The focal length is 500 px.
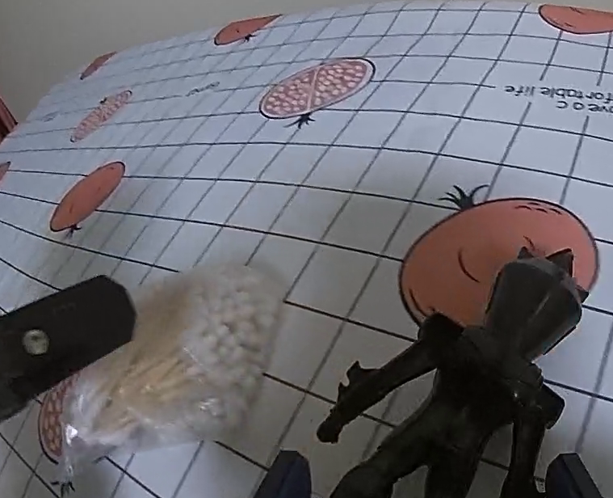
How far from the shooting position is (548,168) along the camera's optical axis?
0.184m

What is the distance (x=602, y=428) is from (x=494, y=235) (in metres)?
0.082

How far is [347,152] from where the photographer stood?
0.239 metres

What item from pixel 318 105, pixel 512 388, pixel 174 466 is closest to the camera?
pixel 512 388

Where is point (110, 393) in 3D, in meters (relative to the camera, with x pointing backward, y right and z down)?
(-0.160, -0.071, 0.046)

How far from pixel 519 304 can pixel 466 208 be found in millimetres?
79

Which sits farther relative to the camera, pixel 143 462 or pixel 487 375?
pixel 143 462

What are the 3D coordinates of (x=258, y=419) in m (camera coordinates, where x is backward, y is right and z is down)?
(-0.164, -0.018, 0.057)

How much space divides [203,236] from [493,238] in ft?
0.451

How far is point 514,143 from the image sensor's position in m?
0.201

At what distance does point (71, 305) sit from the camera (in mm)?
107

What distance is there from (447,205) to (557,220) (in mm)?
44

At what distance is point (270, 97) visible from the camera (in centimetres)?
31.1

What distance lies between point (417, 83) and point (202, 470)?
0.217m

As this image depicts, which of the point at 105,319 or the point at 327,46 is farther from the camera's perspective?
the point at 327,46

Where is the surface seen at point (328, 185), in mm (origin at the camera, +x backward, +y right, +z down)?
(-228, 9, -29)

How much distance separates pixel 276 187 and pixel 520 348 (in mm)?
157

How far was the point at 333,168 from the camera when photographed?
235mm

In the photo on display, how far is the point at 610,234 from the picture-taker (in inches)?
6.03

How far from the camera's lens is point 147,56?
1.682 feet

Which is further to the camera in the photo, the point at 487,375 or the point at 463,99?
the point at 463,99

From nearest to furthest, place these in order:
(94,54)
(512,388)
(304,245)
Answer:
(512,388)
(304,245)
(94,54)

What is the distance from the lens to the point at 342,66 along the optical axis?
0.303 m
